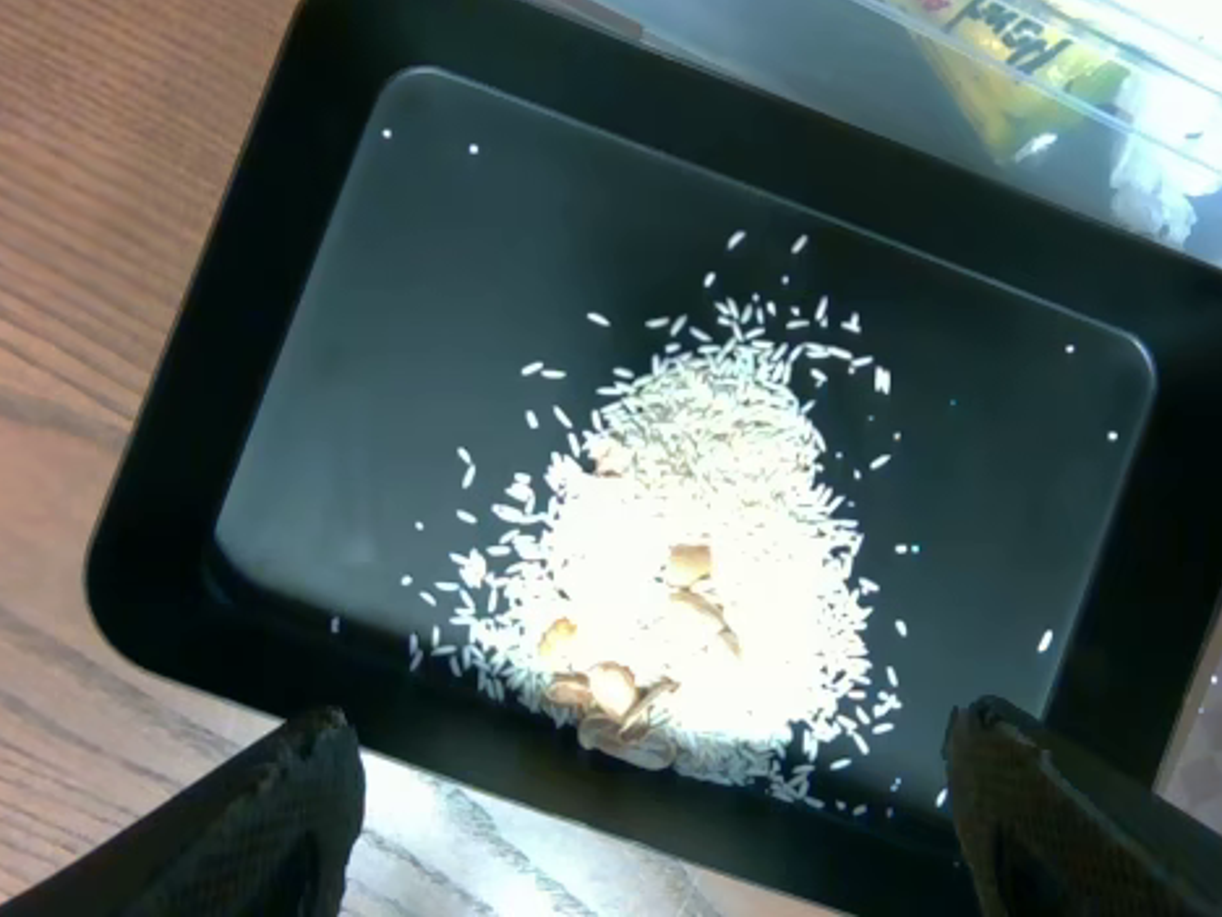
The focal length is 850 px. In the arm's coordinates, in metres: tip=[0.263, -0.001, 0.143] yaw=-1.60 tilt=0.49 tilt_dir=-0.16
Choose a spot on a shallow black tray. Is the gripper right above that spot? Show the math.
Shallow black tray: pixel (1037, 275)
Going straight down, the gripper lands at: (605, 584)
Offset right in the image ≈ 0.122 m
Offset up in the image ≈ 0.090 m
Image right, in the arm's axes = (cos(yaw), sin(yaw)) = (cos(-1.60), sin(-1.60)) = (-0.029, -1.000)
Image up, in the arm's axes = (-sin(yaw), cos(yaw)) = (1.000, -0.029)
Move = offset right × image right + offset up × image up = 0.122 × (-0.029, -1.000) + 0.090 × (1.000, -0.029) = (0.086, -0.125) m
Goal = tip + move = (0.263, -0.001) + (0.086, -0.125) = (0.349, -0.126) m
Length of the move = √(0.086² + (-0.125)²) = 0.152 m
Lined up (within 0.02 m)? 0.152 ≥ 0.02, so no
